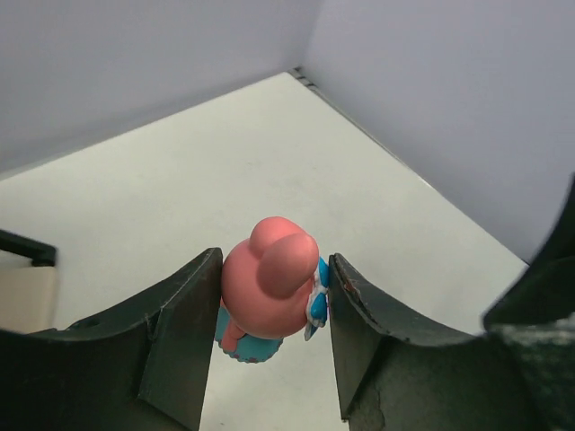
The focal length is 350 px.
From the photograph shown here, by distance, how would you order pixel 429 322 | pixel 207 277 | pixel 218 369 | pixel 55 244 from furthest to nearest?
1. pixel 55 244
2. pixel 218 369
3. pixel 207 277
4. pixel 429 322

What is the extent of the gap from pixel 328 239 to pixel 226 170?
0.207m

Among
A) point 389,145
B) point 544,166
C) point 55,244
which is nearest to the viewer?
point 55,244

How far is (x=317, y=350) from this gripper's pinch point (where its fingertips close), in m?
0.349

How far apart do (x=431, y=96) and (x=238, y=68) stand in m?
0.388

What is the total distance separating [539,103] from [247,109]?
51.2cm

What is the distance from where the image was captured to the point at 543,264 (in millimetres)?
229

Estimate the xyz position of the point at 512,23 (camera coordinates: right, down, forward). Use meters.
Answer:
(0.355, -0.307, 0.547)

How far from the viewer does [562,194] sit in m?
0.602

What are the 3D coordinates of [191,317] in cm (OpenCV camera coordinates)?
(-2.7, 2.8, 10.0)

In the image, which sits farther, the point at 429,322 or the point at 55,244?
the point at 55,244

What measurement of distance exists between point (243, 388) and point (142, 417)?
0.371 metres

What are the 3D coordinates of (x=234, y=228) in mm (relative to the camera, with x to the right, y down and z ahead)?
(-78, 14, 536)

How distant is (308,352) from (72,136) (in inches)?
18.96

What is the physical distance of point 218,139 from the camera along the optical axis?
64.0 centimetres

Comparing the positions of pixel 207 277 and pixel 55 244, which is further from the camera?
pixel 55 244

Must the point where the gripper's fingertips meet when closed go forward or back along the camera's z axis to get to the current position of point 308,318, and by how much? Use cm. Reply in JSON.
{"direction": "back", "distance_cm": 1.9}

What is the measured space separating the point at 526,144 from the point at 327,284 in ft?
2.092

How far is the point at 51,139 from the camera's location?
524 millimetres

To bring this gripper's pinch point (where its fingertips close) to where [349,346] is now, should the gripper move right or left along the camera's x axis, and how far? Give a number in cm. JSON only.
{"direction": "right", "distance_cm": 2.2}

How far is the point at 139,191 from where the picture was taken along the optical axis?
52.9 centimetres

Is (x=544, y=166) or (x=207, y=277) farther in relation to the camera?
(x=544, y=166)

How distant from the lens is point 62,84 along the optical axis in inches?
18.99

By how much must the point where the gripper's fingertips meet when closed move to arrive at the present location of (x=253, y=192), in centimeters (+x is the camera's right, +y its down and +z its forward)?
(-4.8, -6.2, 43.8)

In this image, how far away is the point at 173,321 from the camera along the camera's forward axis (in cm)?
8.4

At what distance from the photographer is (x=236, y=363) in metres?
0.423

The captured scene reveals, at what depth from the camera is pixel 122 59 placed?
521 millimetres
